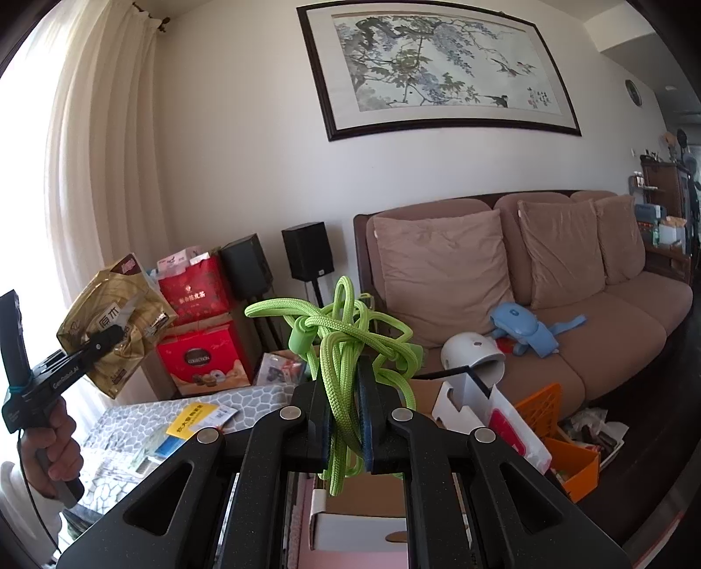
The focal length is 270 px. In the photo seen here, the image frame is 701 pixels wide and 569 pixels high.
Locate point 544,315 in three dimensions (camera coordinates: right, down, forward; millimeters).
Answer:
(822, 103, 882)

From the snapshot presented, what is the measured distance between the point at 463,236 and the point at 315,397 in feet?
3.364

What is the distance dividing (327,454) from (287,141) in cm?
131.0

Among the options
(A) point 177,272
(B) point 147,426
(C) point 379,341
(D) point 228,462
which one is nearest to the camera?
(D) point 228,462

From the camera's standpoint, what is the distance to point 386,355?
0.123 metres

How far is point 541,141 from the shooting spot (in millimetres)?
1075

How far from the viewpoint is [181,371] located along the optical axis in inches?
33.36

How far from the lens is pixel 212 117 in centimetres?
104.5

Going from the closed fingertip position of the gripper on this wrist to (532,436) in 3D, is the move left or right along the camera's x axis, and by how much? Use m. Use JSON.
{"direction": "right", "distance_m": 0.215}

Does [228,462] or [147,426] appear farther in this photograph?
[147,426]

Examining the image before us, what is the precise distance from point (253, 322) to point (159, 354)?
460mm

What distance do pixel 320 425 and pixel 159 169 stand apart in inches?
60.58

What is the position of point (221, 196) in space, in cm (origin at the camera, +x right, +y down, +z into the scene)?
(-59.4, -45.7, 116.3)

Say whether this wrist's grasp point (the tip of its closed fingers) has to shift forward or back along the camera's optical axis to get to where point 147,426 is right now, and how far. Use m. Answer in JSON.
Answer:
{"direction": "forward", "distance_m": 0.317}

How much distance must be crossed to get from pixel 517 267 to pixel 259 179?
1231 millimetres

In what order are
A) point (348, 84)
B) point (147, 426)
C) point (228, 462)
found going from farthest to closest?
point (348, 84) → point (147, 426) → point (228, 462)

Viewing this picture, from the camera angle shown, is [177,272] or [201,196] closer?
[177,272]

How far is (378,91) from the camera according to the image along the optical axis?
1.045m

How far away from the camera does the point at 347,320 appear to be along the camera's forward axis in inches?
5.10

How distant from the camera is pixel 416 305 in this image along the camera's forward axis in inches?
36.26

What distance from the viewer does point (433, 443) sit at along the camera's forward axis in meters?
0.065

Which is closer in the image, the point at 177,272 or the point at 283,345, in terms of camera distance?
the point at 177,272

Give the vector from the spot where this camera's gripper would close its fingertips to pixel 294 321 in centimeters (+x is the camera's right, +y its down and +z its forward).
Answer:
(-2.7, -2.0, 1.2)

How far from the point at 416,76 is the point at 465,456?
151.7 centimetres

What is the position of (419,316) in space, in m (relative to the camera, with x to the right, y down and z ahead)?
(0.261, 0.090, 0.911)

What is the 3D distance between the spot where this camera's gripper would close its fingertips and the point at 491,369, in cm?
71.7

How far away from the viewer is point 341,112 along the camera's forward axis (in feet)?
3.539
